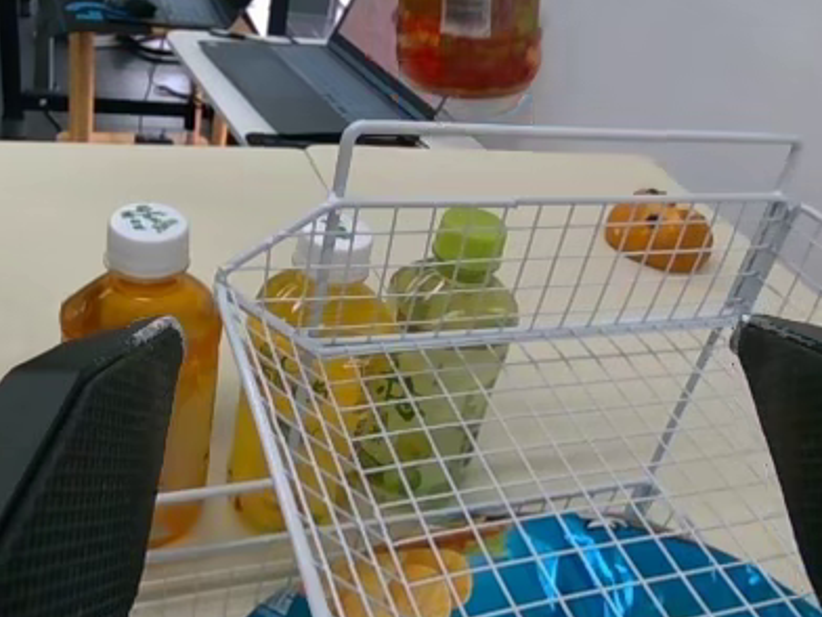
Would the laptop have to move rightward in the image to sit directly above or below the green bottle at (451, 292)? Yes.
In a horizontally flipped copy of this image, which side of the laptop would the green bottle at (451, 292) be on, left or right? Left.
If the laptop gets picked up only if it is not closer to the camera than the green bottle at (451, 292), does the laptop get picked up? Yes.
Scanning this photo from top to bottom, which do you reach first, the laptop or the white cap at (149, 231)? The laptop.
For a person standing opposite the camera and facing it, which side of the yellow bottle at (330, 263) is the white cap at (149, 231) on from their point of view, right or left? Right.
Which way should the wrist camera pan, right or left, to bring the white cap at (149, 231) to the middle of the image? Left.
